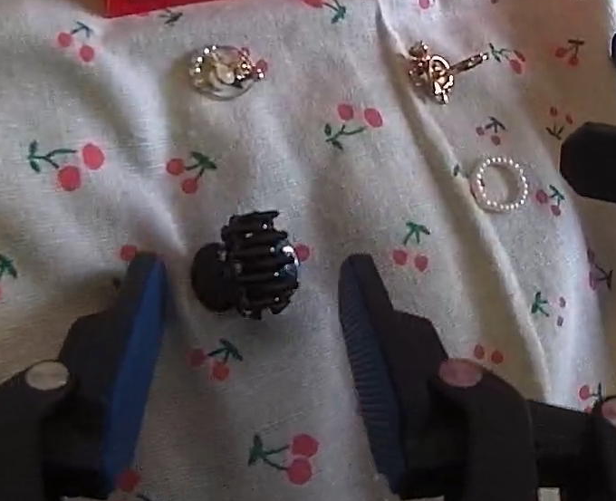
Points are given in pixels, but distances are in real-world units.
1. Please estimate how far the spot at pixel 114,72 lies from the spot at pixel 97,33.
0.012 m.
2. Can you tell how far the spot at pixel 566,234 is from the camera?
0.165 m.
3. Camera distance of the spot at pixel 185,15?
0.135 m.
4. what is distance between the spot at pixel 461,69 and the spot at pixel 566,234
0.063 m.
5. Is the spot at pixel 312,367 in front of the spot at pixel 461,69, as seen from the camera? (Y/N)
Y.
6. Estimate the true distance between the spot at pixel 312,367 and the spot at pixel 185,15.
0.095 m.
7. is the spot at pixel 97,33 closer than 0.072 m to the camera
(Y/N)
N.
